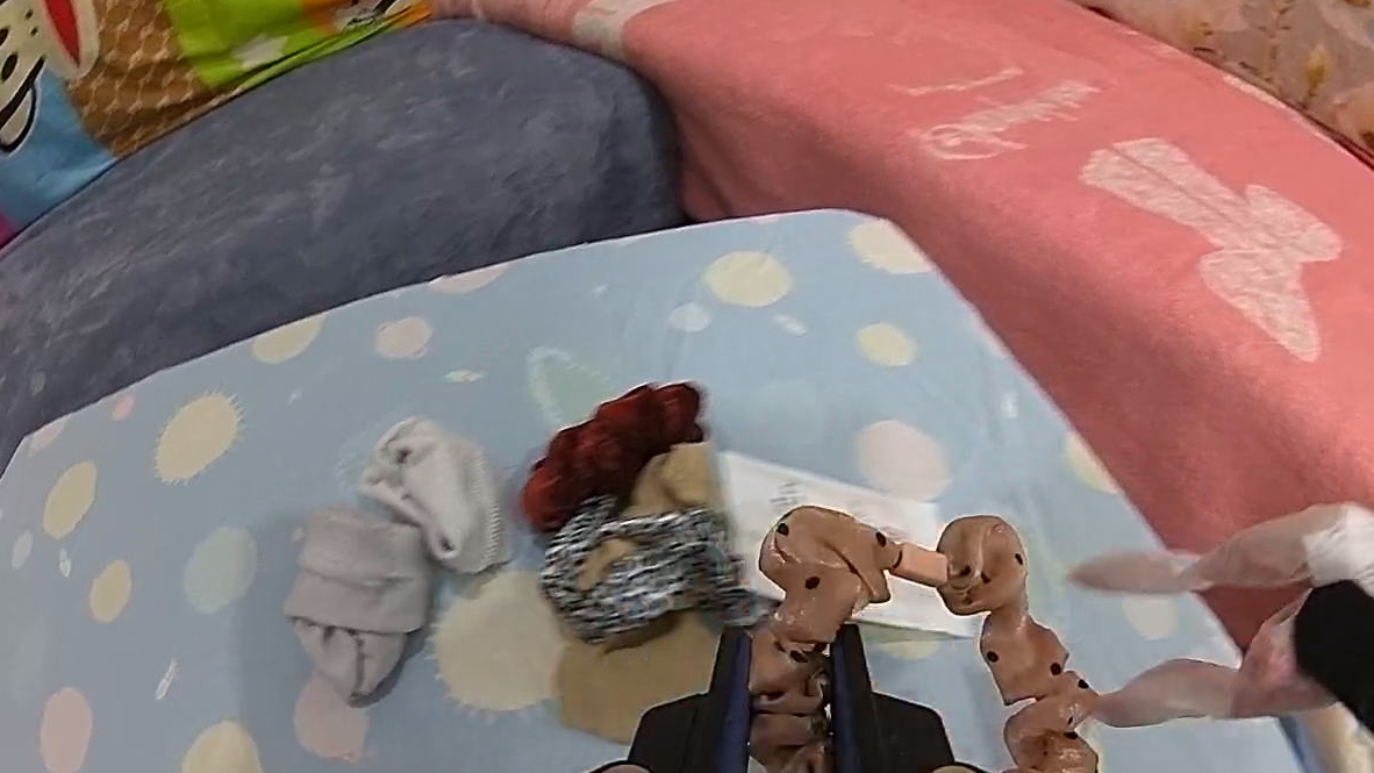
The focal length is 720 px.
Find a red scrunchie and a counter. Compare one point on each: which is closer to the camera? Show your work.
Red scrunchie: at (614, 449), depth ≈ 26.6 cm
Counter: at (205, 751), depth ≈ 20.4 cm
Compare the depths: 20.4 < 26.6
Closer: counter
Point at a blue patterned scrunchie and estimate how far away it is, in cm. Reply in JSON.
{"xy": [636, 578], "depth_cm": 23.2}
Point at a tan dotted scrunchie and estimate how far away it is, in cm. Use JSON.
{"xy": [806, 600], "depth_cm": 12.1}
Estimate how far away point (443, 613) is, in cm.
26.3
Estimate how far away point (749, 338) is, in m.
0.38
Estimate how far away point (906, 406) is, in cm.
36.2
